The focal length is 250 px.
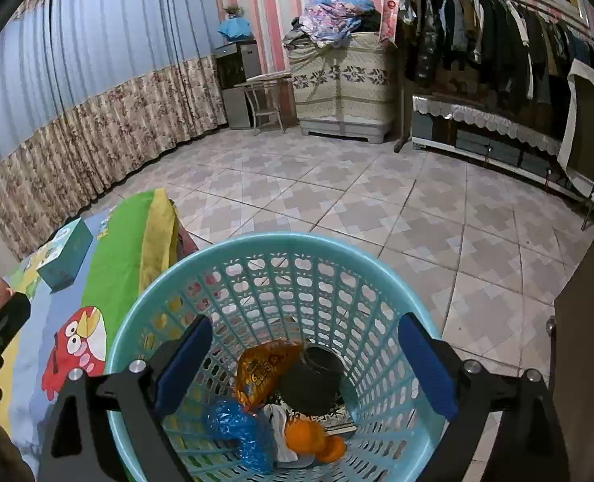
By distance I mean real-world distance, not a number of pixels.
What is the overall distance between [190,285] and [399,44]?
1866mm

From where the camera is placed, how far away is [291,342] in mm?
319

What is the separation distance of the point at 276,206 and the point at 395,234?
1.903ft

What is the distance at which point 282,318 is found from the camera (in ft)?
0.971

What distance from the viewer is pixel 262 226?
3.612 ft

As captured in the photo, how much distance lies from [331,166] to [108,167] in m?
2.086

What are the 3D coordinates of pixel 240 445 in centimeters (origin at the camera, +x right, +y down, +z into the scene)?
(-6.5, 22.8, 20.1)

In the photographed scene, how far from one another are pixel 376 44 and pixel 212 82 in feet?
6.386

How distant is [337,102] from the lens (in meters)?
1.641

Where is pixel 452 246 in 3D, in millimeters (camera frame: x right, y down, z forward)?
(620, 18, 854)

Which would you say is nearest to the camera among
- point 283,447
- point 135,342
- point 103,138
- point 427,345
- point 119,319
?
point 427,345

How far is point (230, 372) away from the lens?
11.49 inches

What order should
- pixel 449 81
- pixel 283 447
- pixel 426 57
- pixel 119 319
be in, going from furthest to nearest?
pixel 449 81, pixel 426 57, pixel 283 447, pixel 119 319

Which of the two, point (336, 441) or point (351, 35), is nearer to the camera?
point (336, 441)

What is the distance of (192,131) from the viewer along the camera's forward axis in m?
2.450

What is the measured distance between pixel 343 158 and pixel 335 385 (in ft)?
4.923

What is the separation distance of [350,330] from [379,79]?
5.701 feet

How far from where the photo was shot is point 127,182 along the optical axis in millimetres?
1965

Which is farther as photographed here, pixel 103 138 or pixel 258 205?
pixel 103 138

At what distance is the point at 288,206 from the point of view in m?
1.188

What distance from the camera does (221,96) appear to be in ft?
8.235

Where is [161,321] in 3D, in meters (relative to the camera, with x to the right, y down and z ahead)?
(-0.127, 0.074, 0.198)

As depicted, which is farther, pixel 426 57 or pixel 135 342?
pixel 426 57
